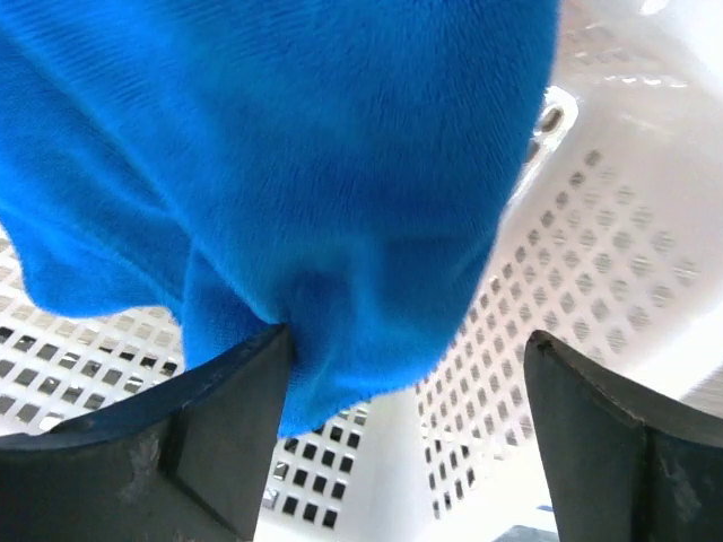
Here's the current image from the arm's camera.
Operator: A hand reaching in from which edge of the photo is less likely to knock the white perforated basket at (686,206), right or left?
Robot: Left
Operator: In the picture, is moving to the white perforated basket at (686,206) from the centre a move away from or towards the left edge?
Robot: Away from
